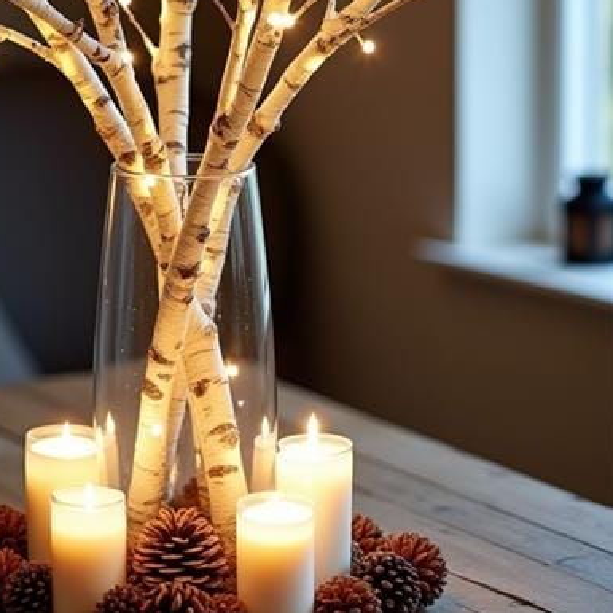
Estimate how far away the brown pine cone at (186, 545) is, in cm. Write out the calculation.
Opposite edges: (128, 562), (231, 562)
Actual size ≈ 8.8 cm
Apparent size = 231 - 128 = 103 px
Focal length ≈ 1960 px
Distance = focal length * actual size / apparent size = 1960 * 8.8 / 103 = 167.5 cm
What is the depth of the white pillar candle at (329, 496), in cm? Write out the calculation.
Opposite edges: (316, 417), (316, 584)
Actual size ≈ 14.5 cm
Apparent size = 584 - 417 = 167 px
Distance = focal length * actual size / apparent size = 1960 * 14.5 / 167 = 170.2 cm
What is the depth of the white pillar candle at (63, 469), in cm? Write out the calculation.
Opposite edges: (48, 424), (48, 564)
Actual size ≈ 12.5 cm
Apparent size = 564 - 424 = 140 px
Distance = focal length * actual size / apparent size = 1960 * 12.5 / 140 = 175.0 cm
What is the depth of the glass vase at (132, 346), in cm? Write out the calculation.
Opposite edges: (252, 166), (250, 485)
Actual size ≈ 28.0 cm
Apparent size = sqrt((252 - 250)^2 + (485 - 166)^2) = 319 px
Distance = focal length * actual size / apparent size = 1960 * 28.0 / 319 = 172.0 cm
